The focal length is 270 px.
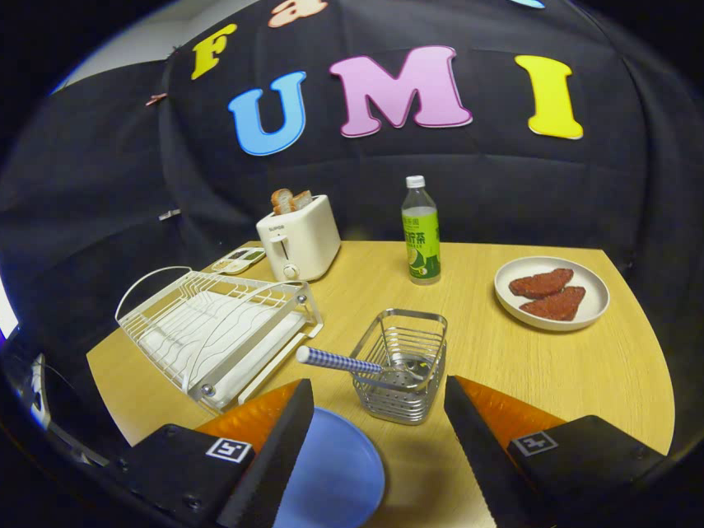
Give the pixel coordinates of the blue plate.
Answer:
(340,477)

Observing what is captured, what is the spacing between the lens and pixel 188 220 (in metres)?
0.99

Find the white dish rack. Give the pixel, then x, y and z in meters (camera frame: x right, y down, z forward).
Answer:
[216, 338], at (-0.246, 0.148, 0.421)

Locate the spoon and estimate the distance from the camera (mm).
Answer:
(348, 364), 191 mm

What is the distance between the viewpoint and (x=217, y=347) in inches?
15.66

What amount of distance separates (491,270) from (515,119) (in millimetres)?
437

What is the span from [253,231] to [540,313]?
942 millimetres

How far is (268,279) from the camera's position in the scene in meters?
0.62

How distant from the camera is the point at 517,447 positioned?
0.177ft

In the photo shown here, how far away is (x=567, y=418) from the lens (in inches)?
6.07

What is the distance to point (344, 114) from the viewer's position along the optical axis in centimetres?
61.0

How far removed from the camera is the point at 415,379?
0.26 m

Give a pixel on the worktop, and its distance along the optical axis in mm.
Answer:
[546,362], 231 mm

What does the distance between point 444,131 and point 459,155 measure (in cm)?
7.8

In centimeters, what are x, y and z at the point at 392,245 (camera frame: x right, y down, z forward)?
(10.0, -5.2, 66.6)

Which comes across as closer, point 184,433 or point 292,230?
point 184,433

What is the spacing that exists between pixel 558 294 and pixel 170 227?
1.28 meters

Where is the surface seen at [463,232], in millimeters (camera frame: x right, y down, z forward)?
(290, -97, 663)

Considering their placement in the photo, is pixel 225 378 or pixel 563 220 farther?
pixel 563 220

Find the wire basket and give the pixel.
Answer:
(403, 366)

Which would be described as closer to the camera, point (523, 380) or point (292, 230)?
point (523, 380)

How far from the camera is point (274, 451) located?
7.2cm
